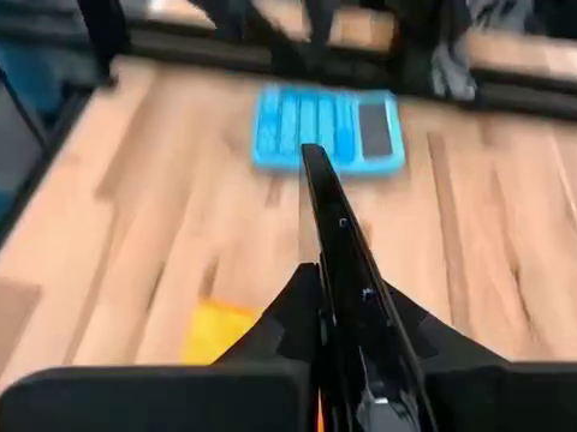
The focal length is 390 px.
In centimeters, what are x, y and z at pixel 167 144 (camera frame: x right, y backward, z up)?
(-12.9, -42.0, 7.7)

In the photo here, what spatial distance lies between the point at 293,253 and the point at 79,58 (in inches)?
14.32

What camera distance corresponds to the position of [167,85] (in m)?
0.472

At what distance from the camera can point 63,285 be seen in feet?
1.066

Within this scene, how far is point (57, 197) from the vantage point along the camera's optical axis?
0.372m

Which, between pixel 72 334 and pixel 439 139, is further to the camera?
pixel 439 139

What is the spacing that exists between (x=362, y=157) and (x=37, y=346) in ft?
1.075

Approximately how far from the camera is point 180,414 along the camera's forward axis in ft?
0.114

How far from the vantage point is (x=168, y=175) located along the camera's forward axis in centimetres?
39.6

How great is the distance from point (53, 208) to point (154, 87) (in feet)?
0.621

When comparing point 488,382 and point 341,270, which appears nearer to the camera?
point 488,382

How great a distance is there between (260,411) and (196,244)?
13.02 inches

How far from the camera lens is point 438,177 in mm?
421

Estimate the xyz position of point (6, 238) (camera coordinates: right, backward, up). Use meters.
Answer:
(-0.247, -0.345, -0.019)

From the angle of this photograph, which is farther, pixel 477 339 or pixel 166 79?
pixel 166 79

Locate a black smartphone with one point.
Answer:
(331,228)

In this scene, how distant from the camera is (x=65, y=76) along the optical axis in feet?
1.517

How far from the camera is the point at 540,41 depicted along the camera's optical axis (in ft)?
1.907
